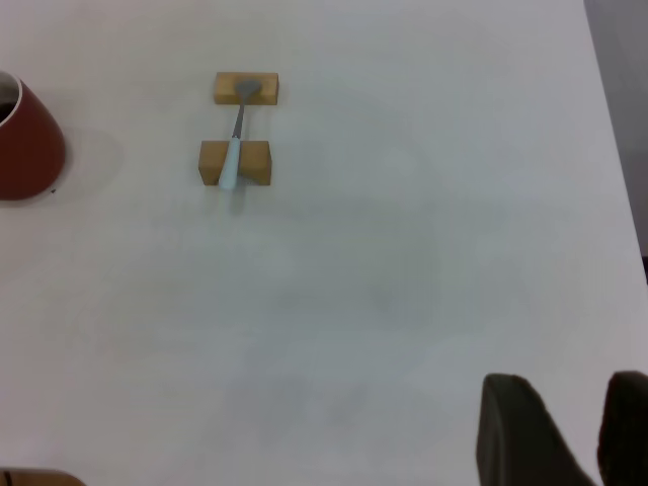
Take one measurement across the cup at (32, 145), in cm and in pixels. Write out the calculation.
Actual size ≈ 9.0 cm
Edge pixels: (32, 93), (32, 195)
Size in pixels = 195 - 93 = 102 px
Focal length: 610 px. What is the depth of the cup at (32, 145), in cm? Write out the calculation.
Depth = focal length × actual size / size in pixels = 610 × 9.0 / 102 = 53.8 cm
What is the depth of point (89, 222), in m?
0.549
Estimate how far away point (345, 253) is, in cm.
53.1
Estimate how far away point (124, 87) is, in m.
0.626
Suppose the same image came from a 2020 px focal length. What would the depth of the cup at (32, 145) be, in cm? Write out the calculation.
Depth = focal length × actual size / size in pixels = 2020 × 9.0 / 102 = 178.2 cm
